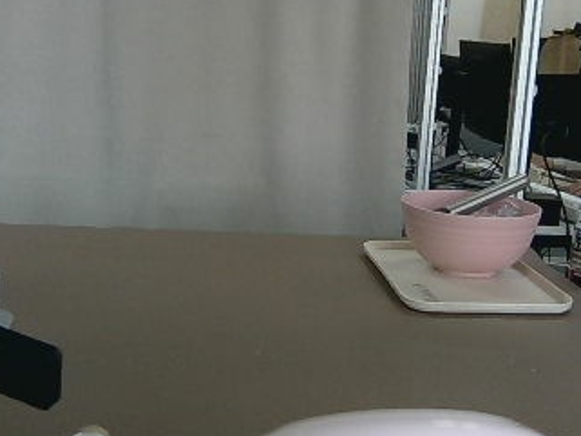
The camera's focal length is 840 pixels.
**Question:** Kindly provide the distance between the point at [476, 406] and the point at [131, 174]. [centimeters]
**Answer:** 129.3 centimeters

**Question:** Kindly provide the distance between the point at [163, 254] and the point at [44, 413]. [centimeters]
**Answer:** 50.8 centimeters

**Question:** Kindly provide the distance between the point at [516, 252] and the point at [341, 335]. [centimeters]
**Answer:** 35.2 centimeters

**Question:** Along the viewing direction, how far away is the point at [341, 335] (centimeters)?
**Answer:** 91.2 centimeters

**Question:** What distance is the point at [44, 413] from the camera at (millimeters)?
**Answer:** 698 millimeters

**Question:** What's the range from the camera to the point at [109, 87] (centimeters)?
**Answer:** 186.8 centimeters

